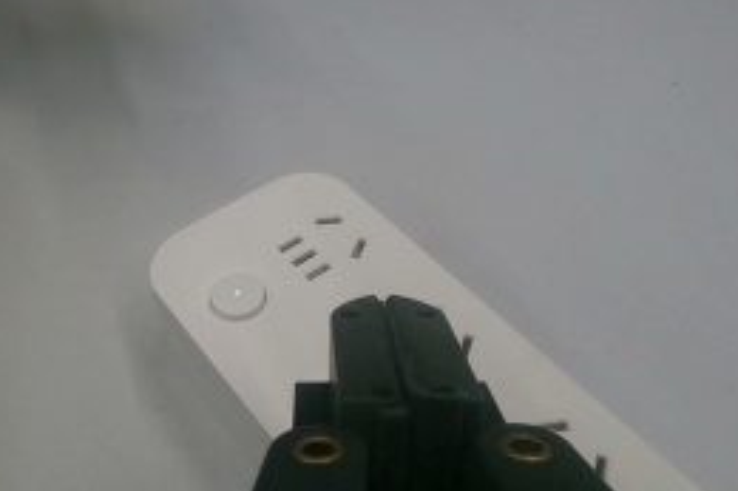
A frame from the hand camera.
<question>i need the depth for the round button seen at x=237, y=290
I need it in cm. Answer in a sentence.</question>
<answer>The estimated depth of the round button seen at x=237, y=290 from the camera is 16.9 cm.</answer>
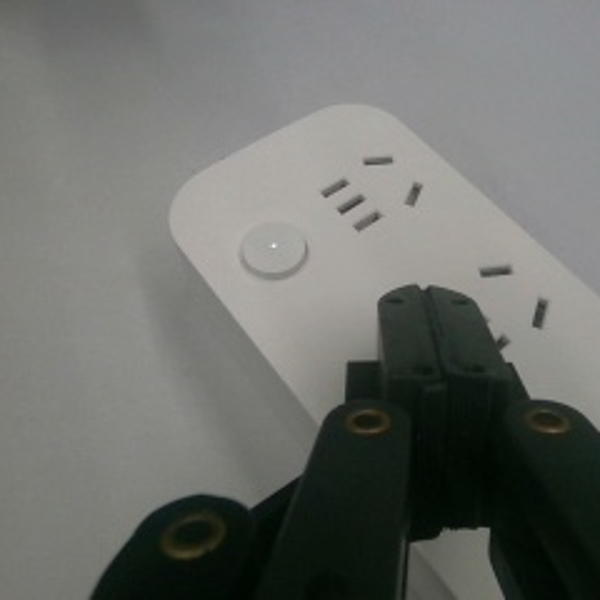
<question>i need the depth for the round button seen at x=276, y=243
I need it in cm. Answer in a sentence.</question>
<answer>The estimated depth of the round button seen at x=276, y=243 from the camera is 12.6 cm.</answer>
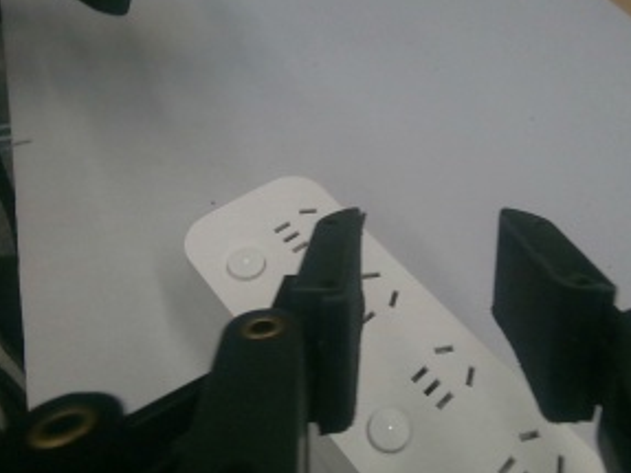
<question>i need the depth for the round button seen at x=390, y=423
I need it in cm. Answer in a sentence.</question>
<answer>The estimated depth of the round button seen at x=390, y=423 from the camera is 16.5 cm.</answer>
